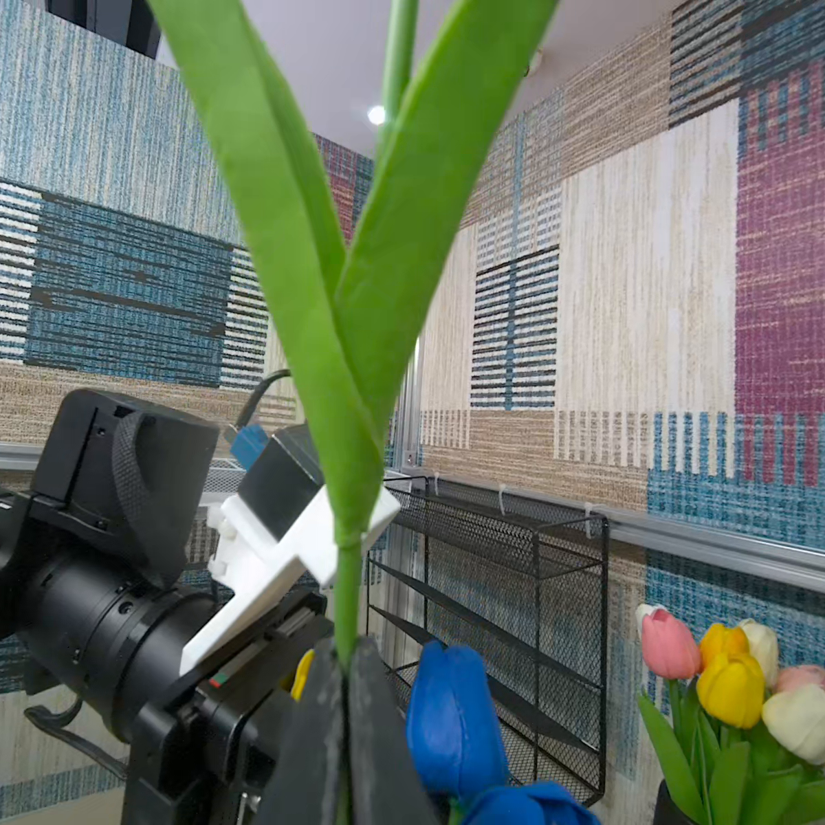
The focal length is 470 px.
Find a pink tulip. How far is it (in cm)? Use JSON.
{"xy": [674, 660], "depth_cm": 34.3}
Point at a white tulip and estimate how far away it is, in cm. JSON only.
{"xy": [806, 720], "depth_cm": 28.7}
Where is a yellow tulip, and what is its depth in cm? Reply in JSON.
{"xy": [733, 674], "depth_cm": 31.0}
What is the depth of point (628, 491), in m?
0.554
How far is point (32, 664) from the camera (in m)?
0.221
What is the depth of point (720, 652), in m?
0.332
